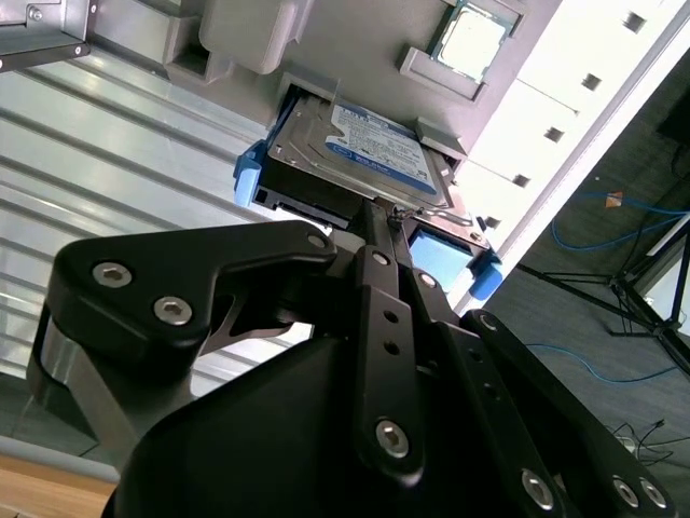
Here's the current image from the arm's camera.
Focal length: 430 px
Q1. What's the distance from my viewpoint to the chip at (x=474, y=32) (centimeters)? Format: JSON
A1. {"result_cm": 25.7}

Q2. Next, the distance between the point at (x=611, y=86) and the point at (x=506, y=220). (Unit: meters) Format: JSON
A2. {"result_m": 0.116}

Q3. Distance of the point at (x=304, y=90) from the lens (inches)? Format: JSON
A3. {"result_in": 10.2}

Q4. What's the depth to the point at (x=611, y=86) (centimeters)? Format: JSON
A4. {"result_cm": 28.9}

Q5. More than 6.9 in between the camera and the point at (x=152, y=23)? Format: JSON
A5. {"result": true}

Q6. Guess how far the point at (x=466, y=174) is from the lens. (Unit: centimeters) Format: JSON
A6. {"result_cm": 32.5}

